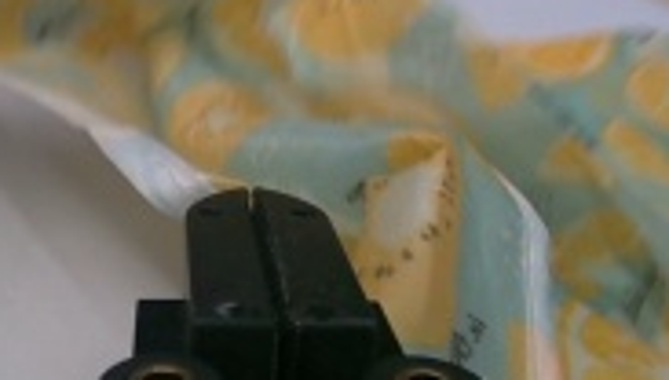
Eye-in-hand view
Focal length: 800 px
[request] Is point <107, 180> farther from the camera than point <96, 341>, or is it the other way around?
[reply] point <107, 180>
[request] In terms of distance from the camera, does point <634, 264> exceed point <612, 49>? (yes/no)
[reply] no
[request] Is distance camera to point <615, 12> smaller than 20 inches? (yes/no)
[reply] yes
